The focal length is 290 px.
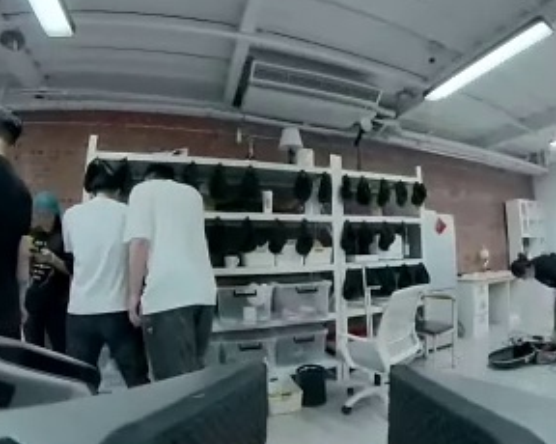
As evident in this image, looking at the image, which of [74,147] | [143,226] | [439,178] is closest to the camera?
[143,226]

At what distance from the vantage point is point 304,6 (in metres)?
1.941

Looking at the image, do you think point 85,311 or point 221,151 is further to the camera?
point 221,151

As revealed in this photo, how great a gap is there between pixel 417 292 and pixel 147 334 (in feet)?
5.420

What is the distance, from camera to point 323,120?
321.9 centimetres

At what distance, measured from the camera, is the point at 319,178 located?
8.615ft

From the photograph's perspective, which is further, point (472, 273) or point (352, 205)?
point (472, 273)

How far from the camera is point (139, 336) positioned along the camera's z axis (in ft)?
5.249

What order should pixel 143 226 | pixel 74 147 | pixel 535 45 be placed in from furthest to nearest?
pixel 74 147
pixel 535 45
pixel 143 226

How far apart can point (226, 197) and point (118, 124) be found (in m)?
1.543

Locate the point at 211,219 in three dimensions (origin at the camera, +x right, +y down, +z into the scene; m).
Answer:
(-0.523, -0.023, 2.298)

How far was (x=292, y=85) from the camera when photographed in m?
2.530

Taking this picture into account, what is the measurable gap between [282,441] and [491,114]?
437.1 cm

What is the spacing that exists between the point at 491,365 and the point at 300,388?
1.874 metres

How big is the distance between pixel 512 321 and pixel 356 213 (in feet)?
10.231

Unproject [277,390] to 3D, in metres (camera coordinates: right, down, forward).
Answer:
(-0.037, 1.316, 2.105)

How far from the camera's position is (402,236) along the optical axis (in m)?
2.808

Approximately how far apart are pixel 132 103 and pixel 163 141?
0.508 metres

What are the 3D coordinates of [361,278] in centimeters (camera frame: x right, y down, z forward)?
(76.7, 53.1, 258.7)

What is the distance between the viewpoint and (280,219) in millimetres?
2437

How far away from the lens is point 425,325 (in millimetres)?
2466

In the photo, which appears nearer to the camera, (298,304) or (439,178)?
(298,304)

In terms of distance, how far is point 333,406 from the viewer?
1.950 metres
